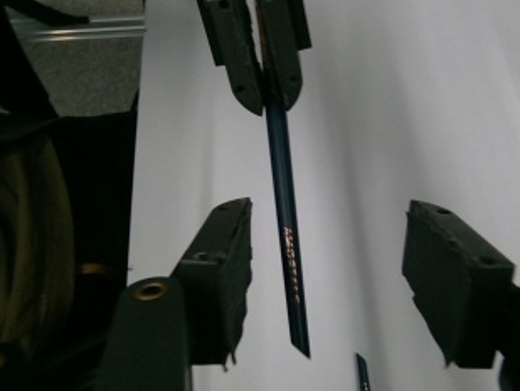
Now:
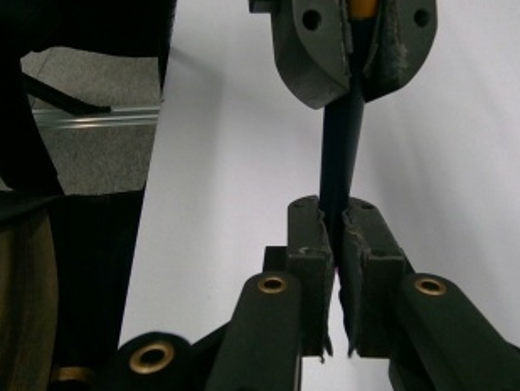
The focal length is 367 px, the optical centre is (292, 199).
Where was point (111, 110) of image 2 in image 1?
[89, 21]
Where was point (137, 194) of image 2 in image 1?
[129, 115]
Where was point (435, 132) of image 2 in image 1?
[394, 62]
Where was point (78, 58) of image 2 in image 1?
out of view
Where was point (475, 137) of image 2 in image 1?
[429, 67]
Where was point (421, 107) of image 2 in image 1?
[385, 37]
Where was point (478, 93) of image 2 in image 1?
[440, 23]
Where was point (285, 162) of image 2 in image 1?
hidden
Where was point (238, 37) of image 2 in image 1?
out of view
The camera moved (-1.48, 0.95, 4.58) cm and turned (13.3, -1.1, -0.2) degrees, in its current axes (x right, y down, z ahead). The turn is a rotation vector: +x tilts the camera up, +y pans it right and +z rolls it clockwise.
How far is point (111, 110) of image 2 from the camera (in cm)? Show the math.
Same point in image 1: (89, 21)
Lens distortion: small
Corrected for the turn = (89, 21) rotated by (-13.3, 1.1, 0.2) degrees = (114, 118)
Parallax in y = 118 - 110 = 8 px, too small to triangulate
Estimated depth ≈ 106.4 cm
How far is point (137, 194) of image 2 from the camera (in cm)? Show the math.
Same point in image 1: (129, 115)
Lens distortion: small
Corrected for the turn = (129, 115) rotated by (-13.3, 1.1, 0.2) degrees = (141, 201)
Parallax in y = 201 - 194 = 7 px, too small to triangulate
Estimated depth ≈ 39.2 cm
